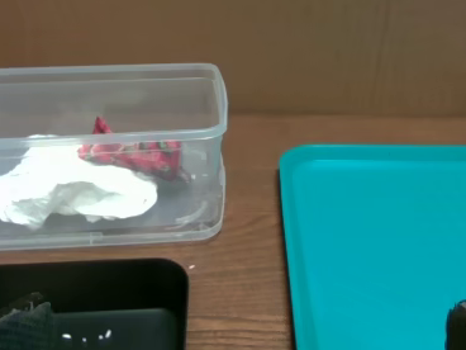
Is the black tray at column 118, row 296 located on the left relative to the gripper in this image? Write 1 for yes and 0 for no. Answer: 1
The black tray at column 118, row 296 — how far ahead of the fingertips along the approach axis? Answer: 15.4 centimetres
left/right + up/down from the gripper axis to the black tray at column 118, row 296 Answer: left by 9.7 centimetres / down by 13.7 centimetres
